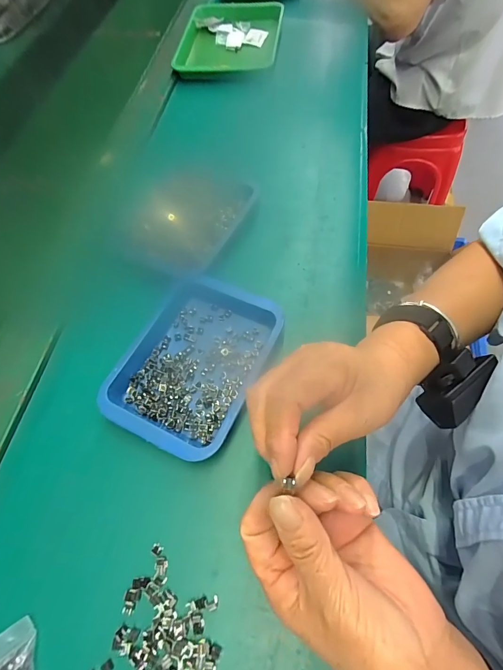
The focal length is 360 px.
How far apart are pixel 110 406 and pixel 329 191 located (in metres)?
0.35

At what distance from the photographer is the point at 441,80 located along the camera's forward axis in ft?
2.70

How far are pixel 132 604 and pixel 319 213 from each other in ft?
1.33

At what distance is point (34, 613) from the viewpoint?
260 mm

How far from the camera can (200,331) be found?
0.35 meters

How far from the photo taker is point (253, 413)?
20.2cm

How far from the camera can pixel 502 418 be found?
0.773ft

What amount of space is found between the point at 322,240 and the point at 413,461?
0.892 ft

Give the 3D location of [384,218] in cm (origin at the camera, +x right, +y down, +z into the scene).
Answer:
(39.0, -34.2, 101.8)

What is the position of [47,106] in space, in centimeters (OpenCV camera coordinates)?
(-41.7, -47.1, 73.4)

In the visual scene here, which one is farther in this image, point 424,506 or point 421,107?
point 421,107

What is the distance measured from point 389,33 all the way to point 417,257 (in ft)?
1.99

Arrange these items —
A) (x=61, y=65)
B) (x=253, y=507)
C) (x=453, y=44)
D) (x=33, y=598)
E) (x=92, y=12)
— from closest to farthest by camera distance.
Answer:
(x=253, y=507) → (x=33, y=598) → (x=61, y=65) → (x=453, y=44) → (x=92, y=12)

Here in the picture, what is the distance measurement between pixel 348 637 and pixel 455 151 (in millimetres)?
1203

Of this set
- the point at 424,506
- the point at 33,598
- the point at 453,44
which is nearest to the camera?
the point at 33,598

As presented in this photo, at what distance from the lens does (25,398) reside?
1.099 feet

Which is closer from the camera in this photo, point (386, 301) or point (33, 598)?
point (33, 598)

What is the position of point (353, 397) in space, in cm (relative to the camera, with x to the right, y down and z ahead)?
(5.9, 3.6, 20.6)

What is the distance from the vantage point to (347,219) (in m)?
0.41

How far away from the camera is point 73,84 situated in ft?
2.30

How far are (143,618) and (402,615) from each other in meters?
0.17

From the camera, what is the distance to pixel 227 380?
0.32 m

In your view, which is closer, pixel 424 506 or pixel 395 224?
pixel 424 506
